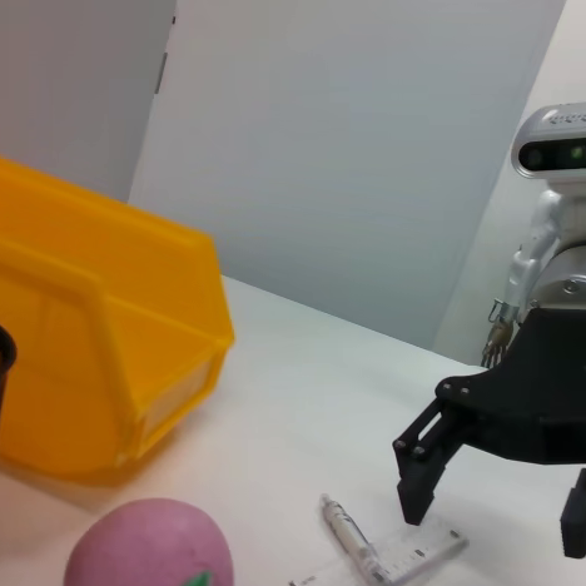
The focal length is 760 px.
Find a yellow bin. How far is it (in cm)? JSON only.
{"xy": [75, 338], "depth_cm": 37.0}
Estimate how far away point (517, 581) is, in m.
0.46
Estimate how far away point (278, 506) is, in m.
0.45
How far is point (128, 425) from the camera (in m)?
0.38
